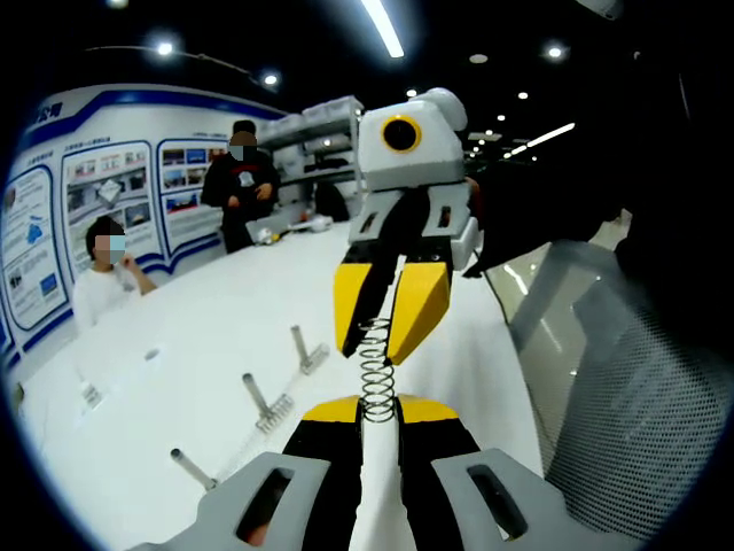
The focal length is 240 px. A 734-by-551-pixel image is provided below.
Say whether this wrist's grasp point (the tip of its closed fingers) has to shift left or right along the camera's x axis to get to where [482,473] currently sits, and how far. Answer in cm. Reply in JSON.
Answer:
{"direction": "right", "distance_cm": 2.6}

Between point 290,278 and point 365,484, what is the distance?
58.1cm

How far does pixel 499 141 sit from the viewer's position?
461.5 cm

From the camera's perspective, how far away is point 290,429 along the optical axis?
20.0 centimetres

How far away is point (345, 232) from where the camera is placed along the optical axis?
1336 mm

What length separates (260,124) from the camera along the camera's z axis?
2.533 meters

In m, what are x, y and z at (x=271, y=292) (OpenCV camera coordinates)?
(-0.253, 0.025, 0.564)

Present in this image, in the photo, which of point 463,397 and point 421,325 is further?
point 463,397

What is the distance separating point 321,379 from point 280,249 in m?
0.942

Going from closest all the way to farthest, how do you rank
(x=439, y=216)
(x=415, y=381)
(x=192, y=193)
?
(x=439, y=216) < (x=415, y=381) < (x=192, y=193)

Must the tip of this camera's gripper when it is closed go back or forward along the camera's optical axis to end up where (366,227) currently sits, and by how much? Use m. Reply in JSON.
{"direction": "forward", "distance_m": 0.037}

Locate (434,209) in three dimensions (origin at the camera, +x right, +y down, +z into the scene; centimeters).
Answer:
(3.8, -4.5, 14.3)

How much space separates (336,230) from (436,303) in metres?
1.442

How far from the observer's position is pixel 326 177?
7.912 ft

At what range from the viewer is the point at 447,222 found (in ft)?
0.444

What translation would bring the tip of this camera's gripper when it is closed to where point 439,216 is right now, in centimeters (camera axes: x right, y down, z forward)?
(3.5, -9.7, 2.0)

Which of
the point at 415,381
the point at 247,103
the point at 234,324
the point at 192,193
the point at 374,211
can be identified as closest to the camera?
the point at 374,211

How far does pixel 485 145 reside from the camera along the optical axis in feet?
15.754

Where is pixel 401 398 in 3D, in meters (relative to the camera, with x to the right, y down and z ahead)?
(0.013, 0.052, 0.099)

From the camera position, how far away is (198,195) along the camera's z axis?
73.34 inches

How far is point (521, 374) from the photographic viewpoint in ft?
0.768

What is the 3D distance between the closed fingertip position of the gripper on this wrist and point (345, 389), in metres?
0.157

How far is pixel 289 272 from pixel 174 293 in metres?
0.448

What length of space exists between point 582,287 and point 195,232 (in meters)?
2.644

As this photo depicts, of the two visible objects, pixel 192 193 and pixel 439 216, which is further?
pixel 192 193

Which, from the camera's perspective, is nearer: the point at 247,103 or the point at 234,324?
the point at 234,324

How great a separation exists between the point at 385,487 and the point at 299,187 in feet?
12.326
